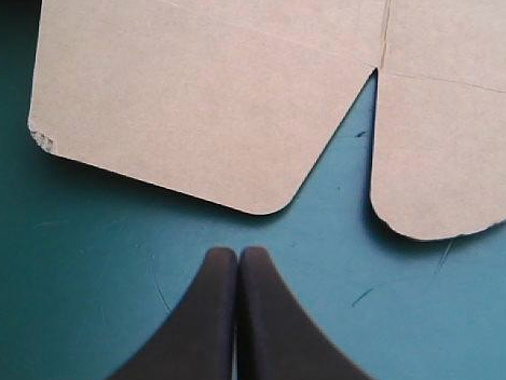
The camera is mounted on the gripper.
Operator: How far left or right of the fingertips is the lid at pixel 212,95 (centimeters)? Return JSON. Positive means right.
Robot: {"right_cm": -1.1}
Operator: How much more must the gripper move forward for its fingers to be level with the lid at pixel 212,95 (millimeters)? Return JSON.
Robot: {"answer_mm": 161}
